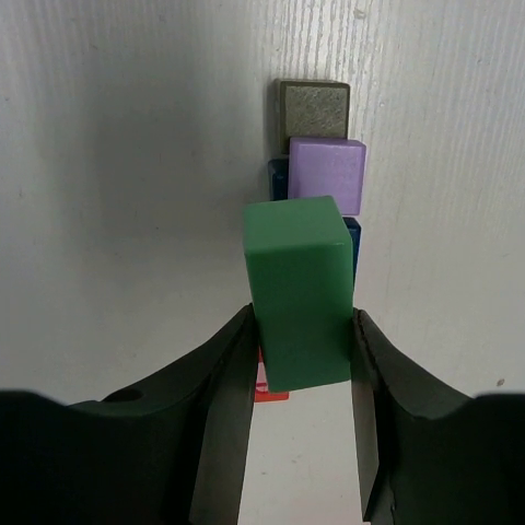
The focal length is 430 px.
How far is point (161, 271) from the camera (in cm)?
22.5
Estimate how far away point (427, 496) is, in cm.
5.5
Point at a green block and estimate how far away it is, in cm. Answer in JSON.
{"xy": [296, 240], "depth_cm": 12.1}
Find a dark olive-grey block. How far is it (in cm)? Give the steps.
Location: (314, 106)
Edge pixels: (278, 116), (348, 116)
Span in pixels = 348 - 278 = 70 px
True span: about 2.9 cm
Distance from the camera = focal length * true span / span in pixels = 430 * 2.9 / 70 = 17.8 cm
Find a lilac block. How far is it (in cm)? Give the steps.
Location: (326, 166)
Edge pixels: (288, 171), (362, 178)
Span in pixels = sqrt((362 - 288)^2 + (178 - 171)^2) = 74 px
True span: about 3.0 cm
Distance from the camera = focal length * true span / span in pixels = 430 * 3.0 / 74 = 17.4 cm
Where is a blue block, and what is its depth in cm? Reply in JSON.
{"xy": [277, 170], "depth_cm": 19.0}
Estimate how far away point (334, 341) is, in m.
0.143
